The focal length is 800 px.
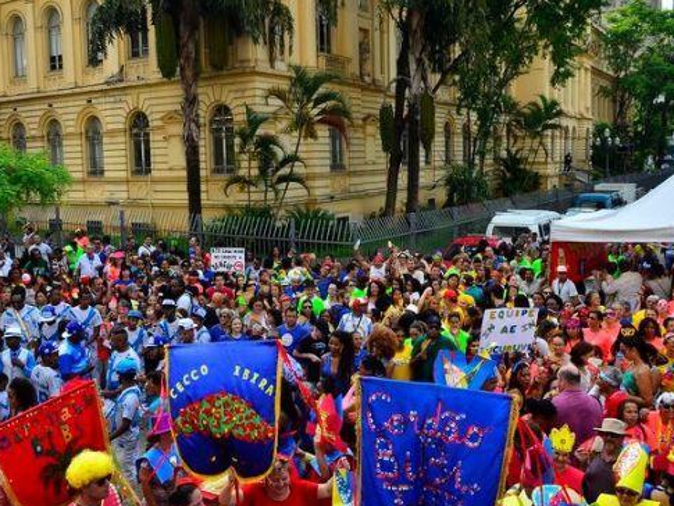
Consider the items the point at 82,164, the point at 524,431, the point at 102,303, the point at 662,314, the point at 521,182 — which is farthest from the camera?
the point at 521,182

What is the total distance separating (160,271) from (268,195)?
11897mm

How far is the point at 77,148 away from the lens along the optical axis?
99.2 ft

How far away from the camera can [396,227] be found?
1987cm

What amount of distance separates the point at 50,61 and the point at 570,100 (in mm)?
37649

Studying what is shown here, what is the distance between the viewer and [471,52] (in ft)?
84.3

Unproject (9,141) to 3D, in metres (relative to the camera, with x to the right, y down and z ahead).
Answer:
(-13.62, -4.64, 32.62)

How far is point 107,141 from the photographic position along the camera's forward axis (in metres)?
29.1

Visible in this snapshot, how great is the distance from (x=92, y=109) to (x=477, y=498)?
1101 inches

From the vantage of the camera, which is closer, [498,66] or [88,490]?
[88,490]

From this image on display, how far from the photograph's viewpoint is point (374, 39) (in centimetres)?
3186

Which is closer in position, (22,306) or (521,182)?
(22,306)

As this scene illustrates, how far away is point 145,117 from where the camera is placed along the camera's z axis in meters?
28.1

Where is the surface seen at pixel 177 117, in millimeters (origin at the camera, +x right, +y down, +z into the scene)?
(-5408, -4584, 26764)

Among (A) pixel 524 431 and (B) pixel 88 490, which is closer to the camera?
(B) pixel 88 490

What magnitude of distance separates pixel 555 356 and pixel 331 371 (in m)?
2.17

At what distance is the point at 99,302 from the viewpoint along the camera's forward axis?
1196 centimetres

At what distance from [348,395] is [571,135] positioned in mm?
53637

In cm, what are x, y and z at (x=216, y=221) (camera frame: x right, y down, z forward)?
(-327, -85, 2150)

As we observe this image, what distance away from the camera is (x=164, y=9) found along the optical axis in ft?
69.8

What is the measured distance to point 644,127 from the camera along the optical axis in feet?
200

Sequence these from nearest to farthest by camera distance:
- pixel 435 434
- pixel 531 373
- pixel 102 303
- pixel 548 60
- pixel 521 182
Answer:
pixel 435 434
pixel 531 373
pixel 102 303
pixel 521 182
pixel 548 60

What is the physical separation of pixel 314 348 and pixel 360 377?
4.66 m
